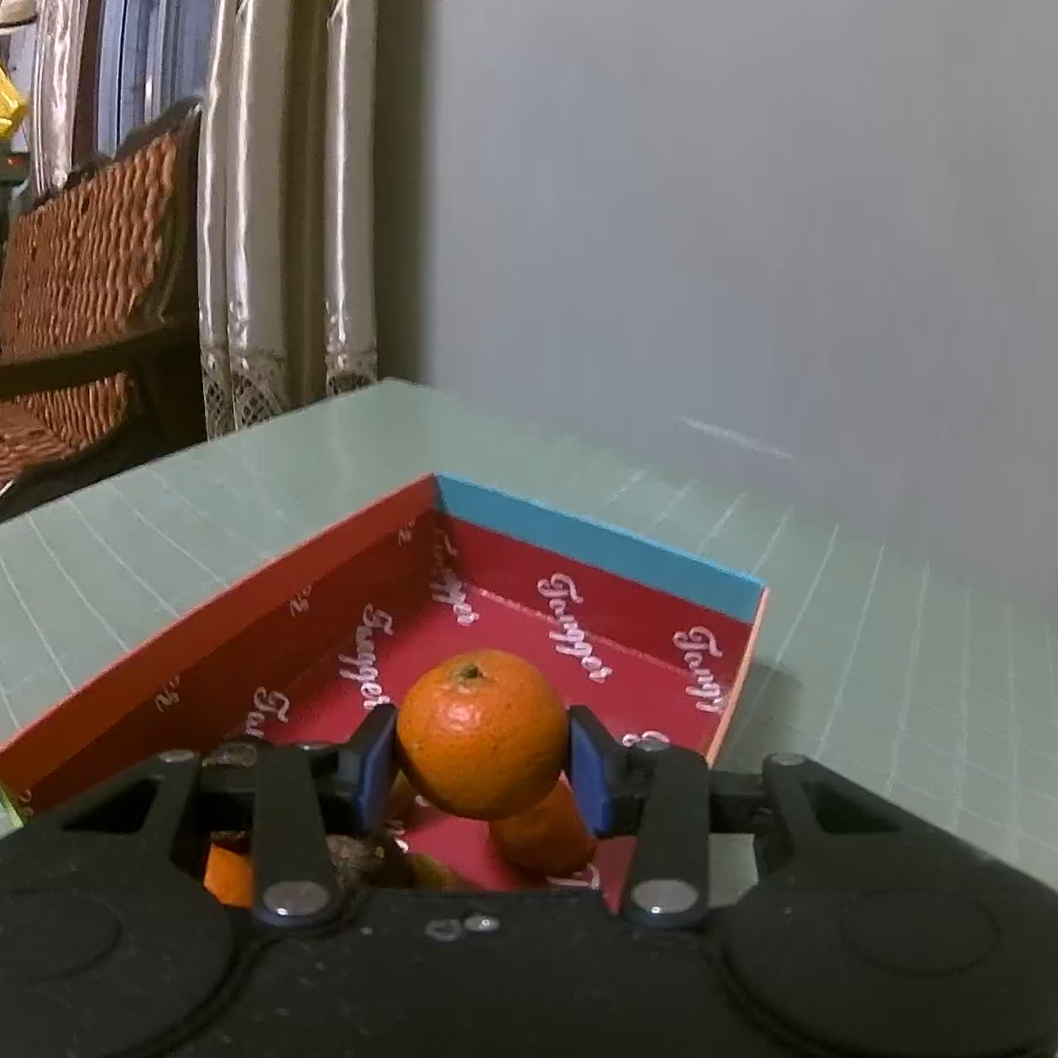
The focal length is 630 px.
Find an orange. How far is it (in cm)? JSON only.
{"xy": [481, 729], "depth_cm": 11.1}
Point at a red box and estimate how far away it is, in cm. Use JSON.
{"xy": [640, 631], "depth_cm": 27.5}
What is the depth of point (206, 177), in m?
0.54
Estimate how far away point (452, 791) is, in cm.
11.2
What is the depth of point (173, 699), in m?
0.20
